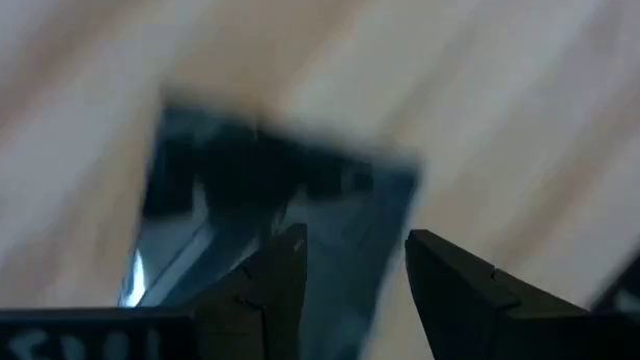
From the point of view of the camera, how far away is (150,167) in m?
0.147

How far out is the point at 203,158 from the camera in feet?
0.497

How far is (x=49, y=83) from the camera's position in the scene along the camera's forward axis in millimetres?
134

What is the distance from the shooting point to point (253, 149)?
0.155 m

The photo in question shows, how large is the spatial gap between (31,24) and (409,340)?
232 mm

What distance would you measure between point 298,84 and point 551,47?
14.0cm

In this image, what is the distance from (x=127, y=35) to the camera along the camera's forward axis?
0.447 ft

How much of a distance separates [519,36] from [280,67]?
0.415ft

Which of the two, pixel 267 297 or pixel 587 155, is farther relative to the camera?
pixel 587 155

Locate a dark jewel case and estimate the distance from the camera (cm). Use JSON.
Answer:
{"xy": [273, 215], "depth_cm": 16.2}

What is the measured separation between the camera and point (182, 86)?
14.4 cm

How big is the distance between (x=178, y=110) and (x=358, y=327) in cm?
14.4

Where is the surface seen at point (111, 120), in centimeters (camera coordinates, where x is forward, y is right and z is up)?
(14.1, -8.7, 2.5)

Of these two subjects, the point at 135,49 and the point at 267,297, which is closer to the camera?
the point at 267,297

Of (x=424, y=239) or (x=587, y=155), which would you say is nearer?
(x=424, y=239)

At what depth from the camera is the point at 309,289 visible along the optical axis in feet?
0.571

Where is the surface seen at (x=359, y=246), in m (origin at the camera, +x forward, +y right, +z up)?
(0.175, 0.021, -0.035)

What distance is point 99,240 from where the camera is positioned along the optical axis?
5.83 inches
